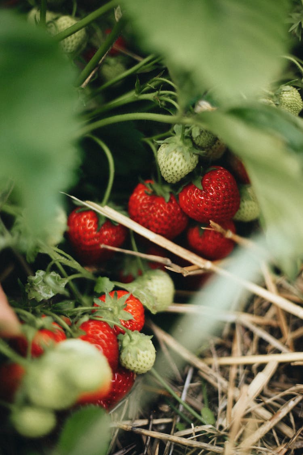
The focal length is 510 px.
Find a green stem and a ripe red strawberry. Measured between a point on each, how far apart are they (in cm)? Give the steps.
Green stem: pixel (129, 118), depth ≈ 24.5 cm
Ripe red strawberry: pixel (156, 211), depth ≈ 28.6 cm
Gap across the image ≈ 4.6 cm
Depth gap = 28.6 − 24.5 = 4.1 cm
Total distance = √(gap across the image² + depth gap²) = √(4.6² + 4.1²) = 6.2 cm
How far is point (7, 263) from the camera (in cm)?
27.8
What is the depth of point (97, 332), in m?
0.239
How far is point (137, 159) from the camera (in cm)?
30.0
